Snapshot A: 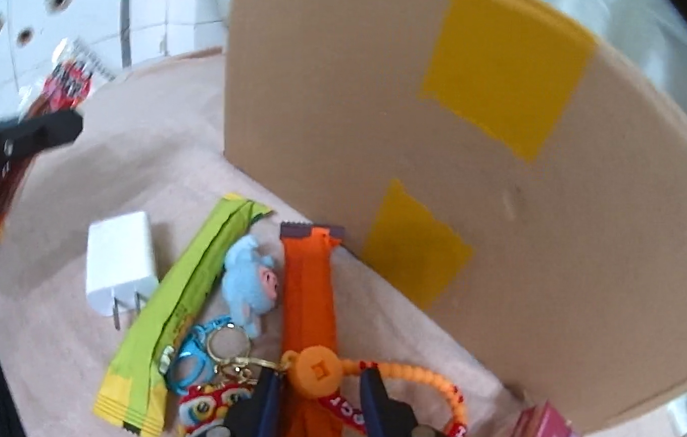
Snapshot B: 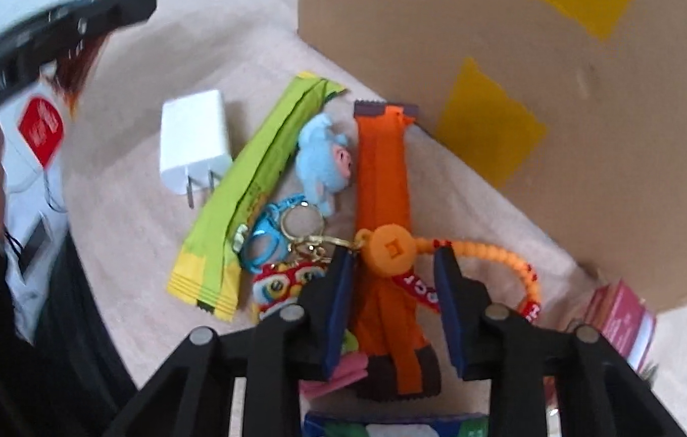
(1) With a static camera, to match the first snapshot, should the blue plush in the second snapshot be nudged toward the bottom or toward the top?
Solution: toward the bottom
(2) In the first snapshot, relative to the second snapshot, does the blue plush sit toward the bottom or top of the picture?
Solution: bottom
